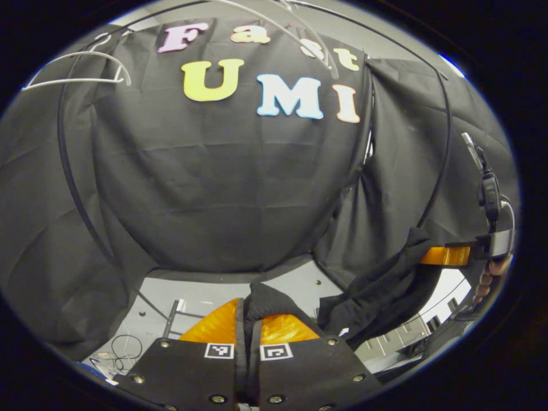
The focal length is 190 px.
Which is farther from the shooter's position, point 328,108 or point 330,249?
point 330,249

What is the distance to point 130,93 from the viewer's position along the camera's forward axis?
532mm

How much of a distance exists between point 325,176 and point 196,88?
0.92 metres

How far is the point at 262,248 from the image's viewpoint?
1.20m

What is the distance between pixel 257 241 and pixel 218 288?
480mm

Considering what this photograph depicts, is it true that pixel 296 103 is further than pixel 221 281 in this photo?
No

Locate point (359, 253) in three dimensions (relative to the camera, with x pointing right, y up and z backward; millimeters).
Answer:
(645, -396, -1208)

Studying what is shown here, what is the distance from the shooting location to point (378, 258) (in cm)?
110.7

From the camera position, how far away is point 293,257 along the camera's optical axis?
137.9 centimetres

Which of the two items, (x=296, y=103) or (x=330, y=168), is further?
(x=330, y=168)

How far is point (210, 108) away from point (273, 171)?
1.674 feet

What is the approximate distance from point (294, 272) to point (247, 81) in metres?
1.44

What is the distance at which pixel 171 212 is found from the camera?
3.041 ft

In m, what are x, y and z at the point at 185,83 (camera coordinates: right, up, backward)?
(-0.407, 0.702, -0.628)

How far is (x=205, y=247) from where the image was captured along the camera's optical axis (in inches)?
43.09

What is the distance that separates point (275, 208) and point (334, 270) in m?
0.76

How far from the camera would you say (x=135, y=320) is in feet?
2.37

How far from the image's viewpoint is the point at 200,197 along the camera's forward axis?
936mm

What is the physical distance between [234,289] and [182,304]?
1.269 ft

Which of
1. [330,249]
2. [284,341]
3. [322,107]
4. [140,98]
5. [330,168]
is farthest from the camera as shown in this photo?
[330,249]

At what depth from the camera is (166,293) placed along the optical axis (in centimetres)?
97.2

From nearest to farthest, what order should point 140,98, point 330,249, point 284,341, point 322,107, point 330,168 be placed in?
point 284,341
point 140,98
point 322,107
point 330,168
point 330,249

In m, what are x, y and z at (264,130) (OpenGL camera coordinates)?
(-0.038, 0.440, -0.870)
